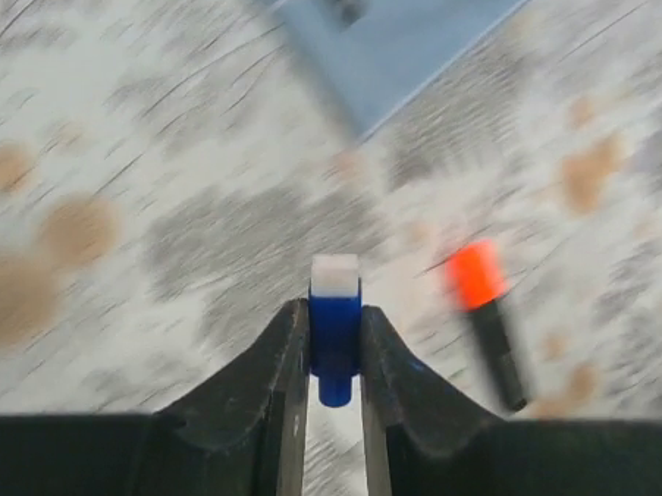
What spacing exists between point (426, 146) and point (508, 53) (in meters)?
0.108

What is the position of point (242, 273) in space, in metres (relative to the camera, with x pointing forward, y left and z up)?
(0.290, 0.044, -0.013)

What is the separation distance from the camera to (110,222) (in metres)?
0.263

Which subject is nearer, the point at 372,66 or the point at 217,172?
the point at 217,172

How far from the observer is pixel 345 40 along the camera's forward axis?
1.082 feet

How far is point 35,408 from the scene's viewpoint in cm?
24.0

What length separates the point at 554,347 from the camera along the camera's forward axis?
1.276ft

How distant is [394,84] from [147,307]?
18.7cm

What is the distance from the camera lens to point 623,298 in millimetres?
431

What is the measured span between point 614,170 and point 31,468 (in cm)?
48.1

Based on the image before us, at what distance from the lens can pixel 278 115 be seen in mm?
309

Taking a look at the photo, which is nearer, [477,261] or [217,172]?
[217,172]

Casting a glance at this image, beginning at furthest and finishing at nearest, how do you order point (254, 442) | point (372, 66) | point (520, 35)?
point (520, 35), point (372, 66), point (254, 442)

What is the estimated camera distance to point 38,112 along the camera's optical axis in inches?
9.99

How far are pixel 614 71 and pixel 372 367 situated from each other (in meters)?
0.448

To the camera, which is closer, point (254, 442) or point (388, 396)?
point (254, 442)

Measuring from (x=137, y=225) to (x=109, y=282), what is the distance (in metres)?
0.029

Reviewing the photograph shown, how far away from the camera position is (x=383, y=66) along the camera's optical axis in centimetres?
33.7

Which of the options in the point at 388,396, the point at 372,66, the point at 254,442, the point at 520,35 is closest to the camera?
the point at 254,442

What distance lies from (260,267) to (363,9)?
0.166m

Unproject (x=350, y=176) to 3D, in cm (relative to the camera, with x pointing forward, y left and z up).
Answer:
(32.7, -1.1, 4.0)

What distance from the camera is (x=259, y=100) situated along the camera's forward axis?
0.305 m

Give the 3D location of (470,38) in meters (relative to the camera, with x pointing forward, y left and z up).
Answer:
(0.361, -0.088, 0.132)
